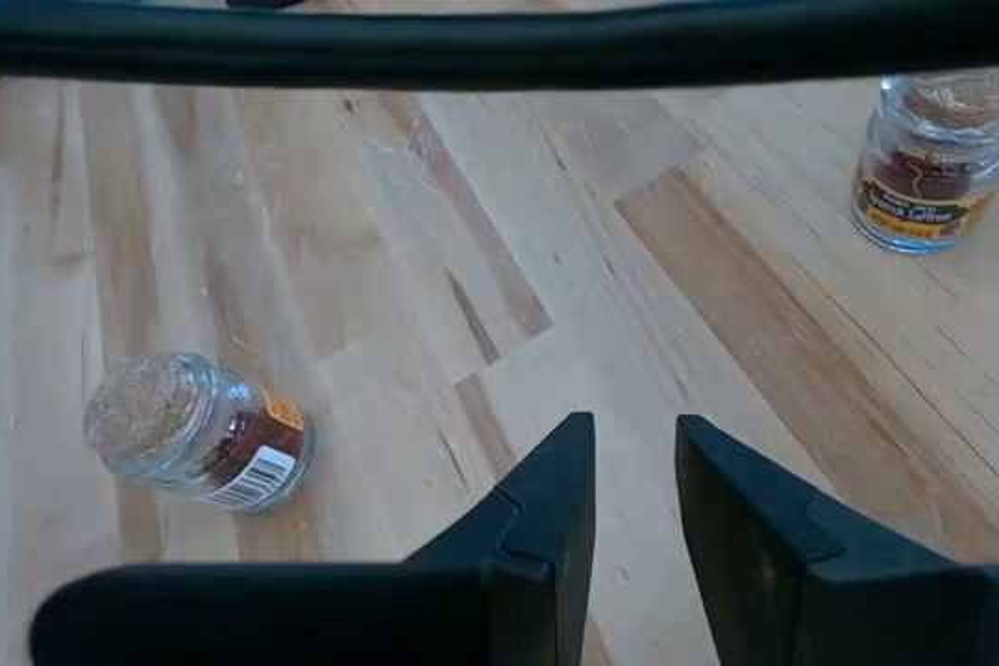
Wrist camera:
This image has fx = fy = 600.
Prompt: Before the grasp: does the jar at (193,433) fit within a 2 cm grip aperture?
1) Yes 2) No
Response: 2) No

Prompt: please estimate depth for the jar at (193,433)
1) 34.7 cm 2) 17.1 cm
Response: 2) 17.1 cm

